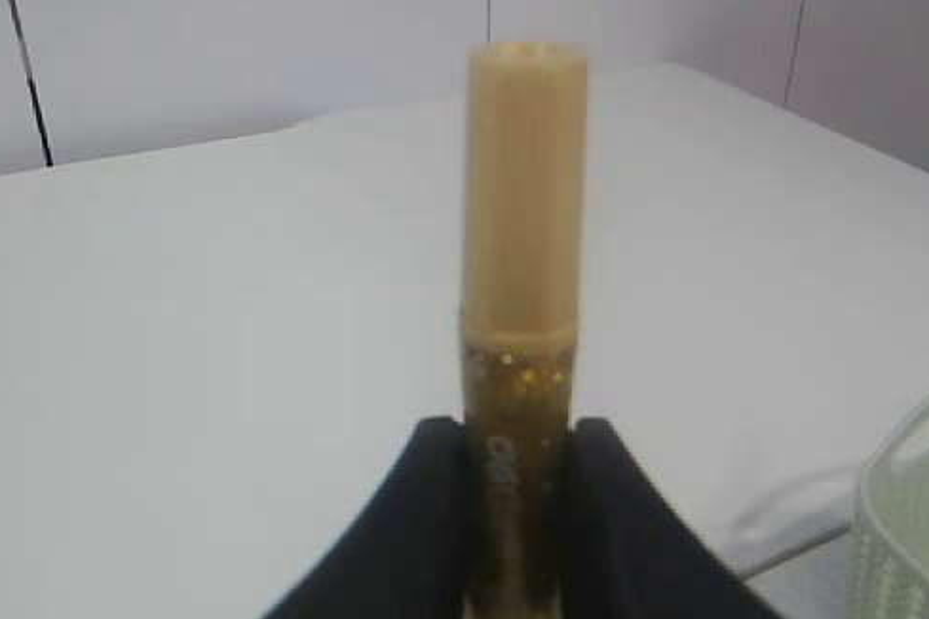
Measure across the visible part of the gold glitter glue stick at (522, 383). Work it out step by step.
Physical span ≈ 1.3 cm
Opposite edges: (462, 382), (572, 385)
Span in pixels = √((572 - 462)² + (385 - 382)²) = 110 px
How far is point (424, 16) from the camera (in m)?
0.856
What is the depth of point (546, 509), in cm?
10.9
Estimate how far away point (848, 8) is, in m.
1.056
